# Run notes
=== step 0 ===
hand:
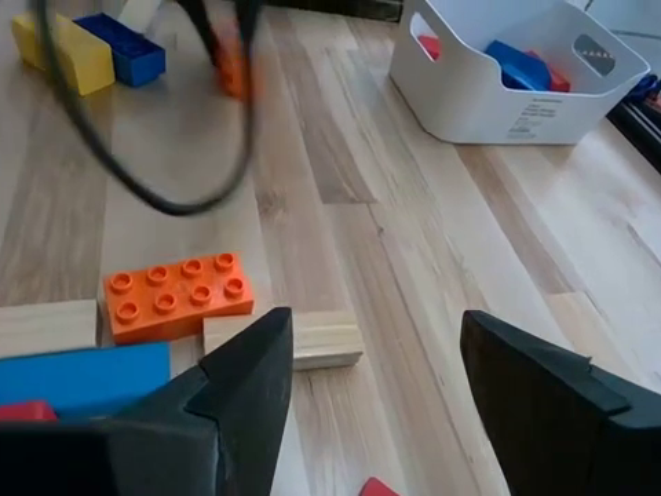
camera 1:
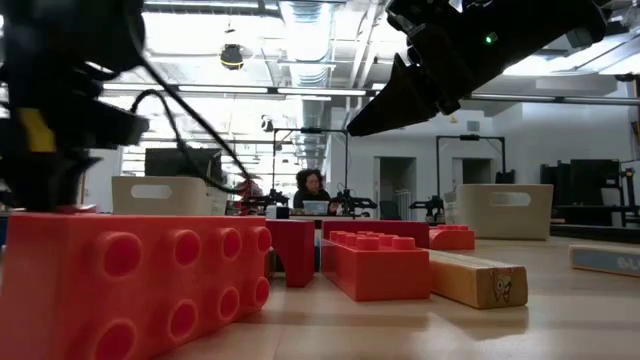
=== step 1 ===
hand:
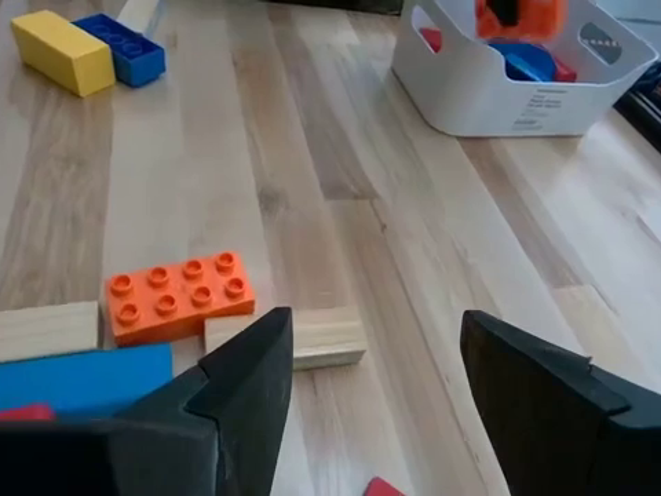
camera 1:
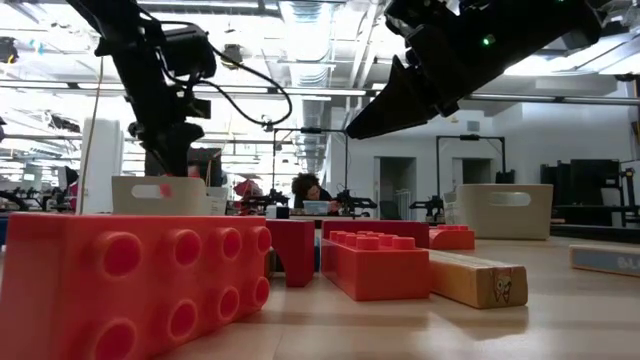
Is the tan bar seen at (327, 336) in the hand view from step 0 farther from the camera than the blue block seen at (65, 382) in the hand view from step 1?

Yes.

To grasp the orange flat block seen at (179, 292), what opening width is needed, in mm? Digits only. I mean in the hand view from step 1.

35

